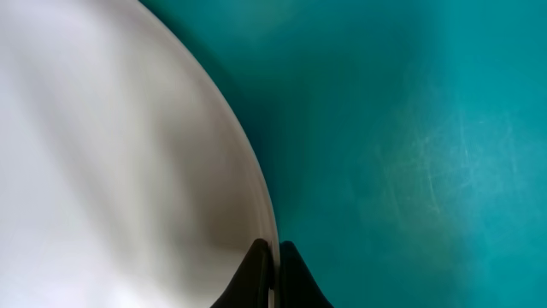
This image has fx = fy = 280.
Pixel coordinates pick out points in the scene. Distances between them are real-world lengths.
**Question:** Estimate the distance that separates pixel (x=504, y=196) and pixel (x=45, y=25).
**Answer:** 16.0 centimetres

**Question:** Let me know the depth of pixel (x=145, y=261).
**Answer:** 10.8 centimetres

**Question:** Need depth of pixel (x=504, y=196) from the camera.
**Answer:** 9.4 centimetres

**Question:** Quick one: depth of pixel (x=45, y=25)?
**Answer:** 8.6 centimetres

